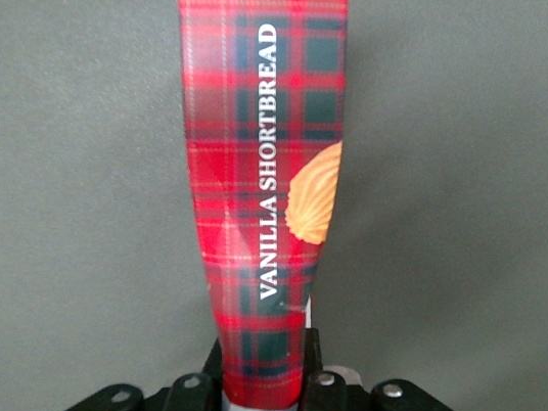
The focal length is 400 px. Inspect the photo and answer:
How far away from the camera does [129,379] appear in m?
0.218

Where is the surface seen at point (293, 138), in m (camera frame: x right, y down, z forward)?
(0.005, -0.017, 0.103)

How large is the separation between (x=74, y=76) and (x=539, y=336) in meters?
0.287

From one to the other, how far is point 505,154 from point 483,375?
0.431ft

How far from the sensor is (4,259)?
0.203 metres

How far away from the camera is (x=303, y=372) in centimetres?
12.1

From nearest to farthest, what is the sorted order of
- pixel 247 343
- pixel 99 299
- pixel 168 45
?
pixel 247 343
pixel 168 45
pixel 99 299

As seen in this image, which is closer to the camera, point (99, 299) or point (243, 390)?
point (243, 390)

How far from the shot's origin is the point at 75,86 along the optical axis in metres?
0.189

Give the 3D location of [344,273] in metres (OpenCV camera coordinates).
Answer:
(0.038, 0.037, 0.212)

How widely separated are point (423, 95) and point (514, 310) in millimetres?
135

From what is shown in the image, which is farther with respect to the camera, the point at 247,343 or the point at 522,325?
the point at 522,325

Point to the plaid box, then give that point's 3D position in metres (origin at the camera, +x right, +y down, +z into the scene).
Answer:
(263,172), at (-0.003, -0.009, 0.105)

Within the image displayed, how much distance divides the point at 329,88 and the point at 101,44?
0.437 feet

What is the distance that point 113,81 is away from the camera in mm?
189

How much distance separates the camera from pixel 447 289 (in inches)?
8.50

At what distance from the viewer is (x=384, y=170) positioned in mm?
202

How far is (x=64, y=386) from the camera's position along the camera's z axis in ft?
0.713
